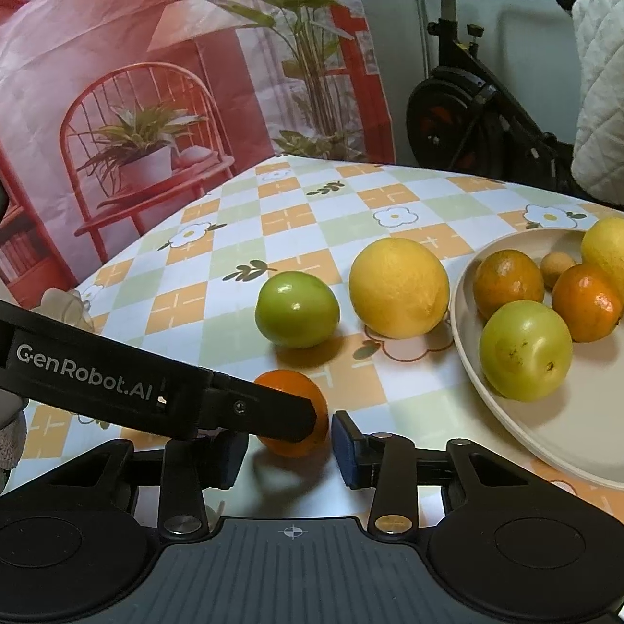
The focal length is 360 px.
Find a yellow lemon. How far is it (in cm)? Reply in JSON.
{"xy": [397, 282], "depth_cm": 17.3}
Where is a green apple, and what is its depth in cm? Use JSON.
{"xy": [525, 345], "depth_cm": 12.7}
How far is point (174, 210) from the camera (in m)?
0.88
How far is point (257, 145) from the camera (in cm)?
86.1
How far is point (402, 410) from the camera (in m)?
0.17
